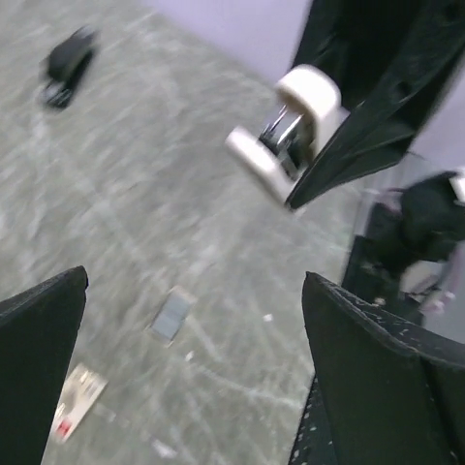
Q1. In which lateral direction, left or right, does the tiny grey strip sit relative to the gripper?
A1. Left, I think.

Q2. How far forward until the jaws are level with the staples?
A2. I'd say 11 mm.

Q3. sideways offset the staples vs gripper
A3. 103 mm left to line up with the staples.

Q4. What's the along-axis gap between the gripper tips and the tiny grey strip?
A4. Roughly 111 mm.

